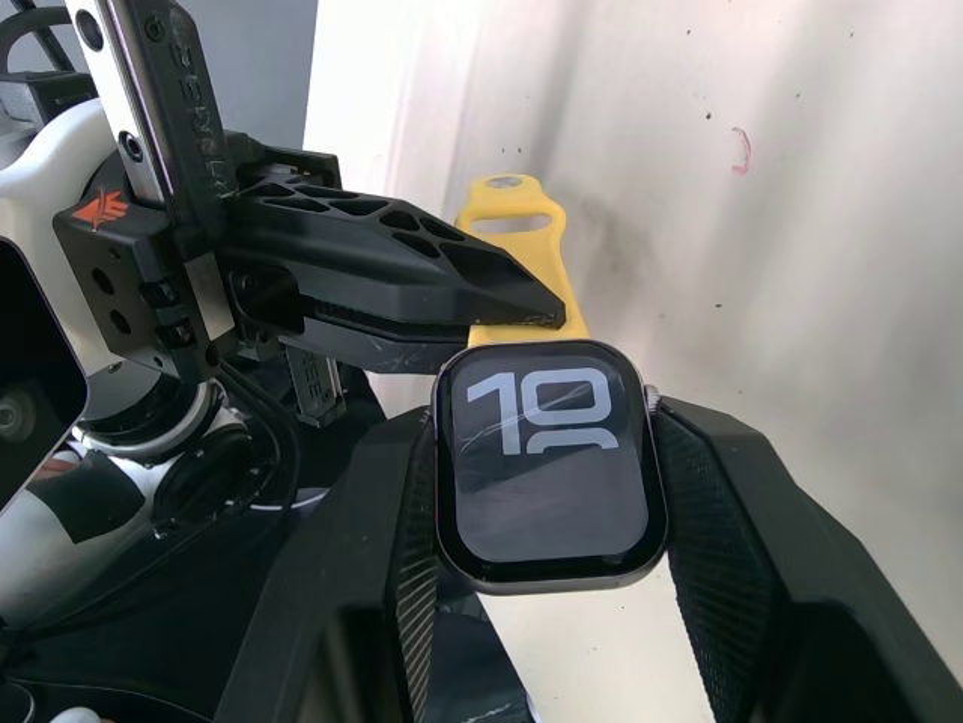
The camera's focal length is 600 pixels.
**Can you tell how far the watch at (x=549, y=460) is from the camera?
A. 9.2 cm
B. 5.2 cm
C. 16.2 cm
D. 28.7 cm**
A

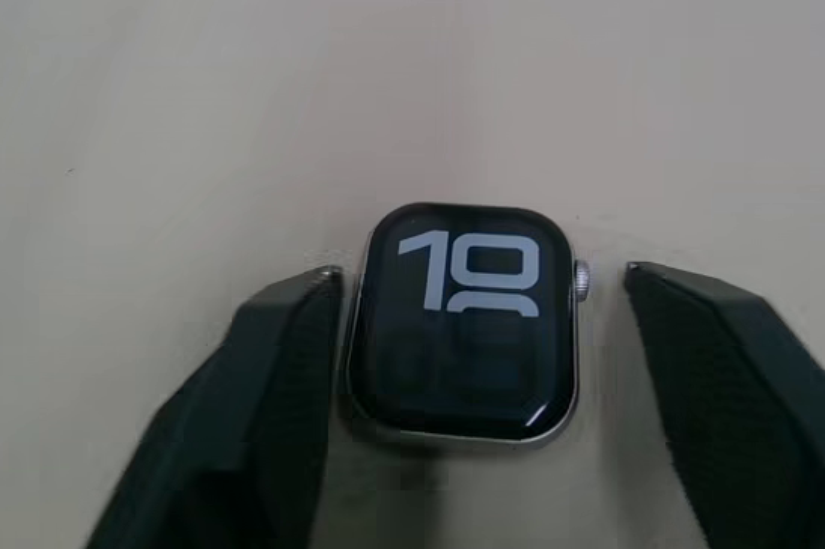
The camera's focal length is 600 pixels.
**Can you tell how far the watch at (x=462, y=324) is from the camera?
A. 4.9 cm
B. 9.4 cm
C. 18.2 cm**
B

